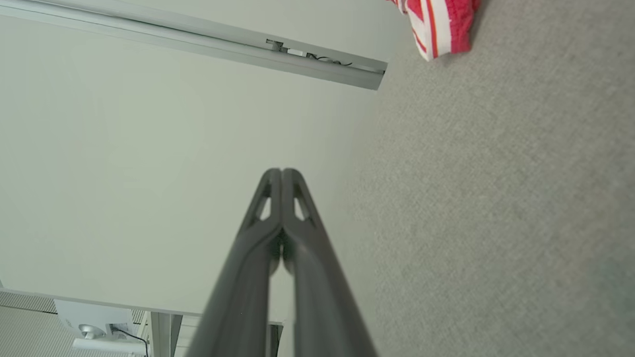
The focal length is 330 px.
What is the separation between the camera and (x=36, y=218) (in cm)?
86.3

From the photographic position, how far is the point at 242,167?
830 mm

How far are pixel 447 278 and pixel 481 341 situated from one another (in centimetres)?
4.1

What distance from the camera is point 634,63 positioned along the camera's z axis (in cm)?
13.7

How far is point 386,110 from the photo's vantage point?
1.205ft

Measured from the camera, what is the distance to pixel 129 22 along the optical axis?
59.2 cm

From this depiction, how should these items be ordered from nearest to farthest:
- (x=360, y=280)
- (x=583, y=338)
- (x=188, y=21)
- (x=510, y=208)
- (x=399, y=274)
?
(x=583, y=338) < (x=510, y=208) < (x=399, y=274) < (x=360, y=280) < (x=188, y=21)

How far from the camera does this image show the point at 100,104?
2.246ft

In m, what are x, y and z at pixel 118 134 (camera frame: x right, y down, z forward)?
(-0.479, -0.107, 0.734)

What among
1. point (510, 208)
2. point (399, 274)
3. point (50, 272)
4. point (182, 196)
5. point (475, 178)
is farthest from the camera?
point (50, 272)

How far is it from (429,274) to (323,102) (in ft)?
1.836

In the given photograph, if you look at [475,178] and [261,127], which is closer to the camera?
[475,178]

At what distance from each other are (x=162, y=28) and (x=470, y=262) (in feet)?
2.193

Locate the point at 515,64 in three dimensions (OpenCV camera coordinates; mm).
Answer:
(115, -67, 195)

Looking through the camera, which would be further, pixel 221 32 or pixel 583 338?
pixel 221 32

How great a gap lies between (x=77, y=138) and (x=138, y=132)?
15.6 cm

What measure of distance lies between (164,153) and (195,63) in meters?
0.254

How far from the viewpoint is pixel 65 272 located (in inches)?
39.65

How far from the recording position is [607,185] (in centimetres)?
14.2

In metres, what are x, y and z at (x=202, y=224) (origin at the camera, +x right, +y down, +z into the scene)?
(-0.343, 0.136, 0.949)

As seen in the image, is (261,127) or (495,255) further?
(261,127)

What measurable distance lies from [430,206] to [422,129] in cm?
6.8

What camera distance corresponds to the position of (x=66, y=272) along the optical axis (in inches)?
39.65
